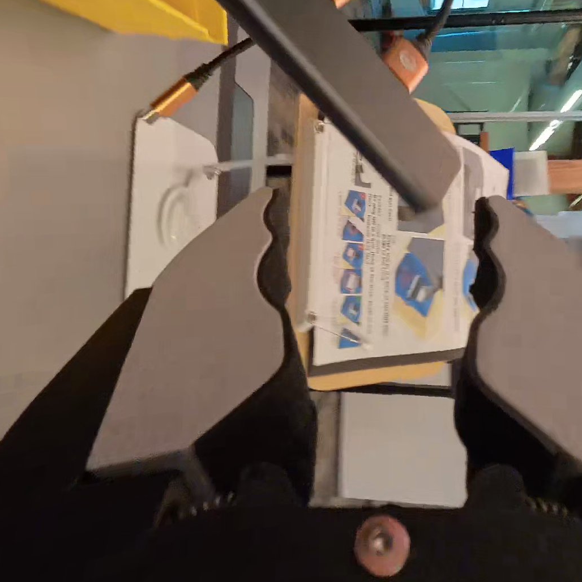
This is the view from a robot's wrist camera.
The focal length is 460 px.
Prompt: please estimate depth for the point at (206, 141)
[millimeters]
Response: 591 mm

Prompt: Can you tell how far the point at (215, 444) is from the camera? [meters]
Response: 0.070 m

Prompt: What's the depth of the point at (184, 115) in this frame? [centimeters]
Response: 55.0 cm

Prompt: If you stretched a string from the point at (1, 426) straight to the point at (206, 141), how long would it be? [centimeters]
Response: 36.6 cm

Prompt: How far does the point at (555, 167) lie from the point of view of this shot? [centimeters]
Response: 249.5 cm

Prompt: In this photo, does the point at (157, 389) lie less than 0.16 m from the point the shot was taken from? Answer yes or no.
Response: Yes

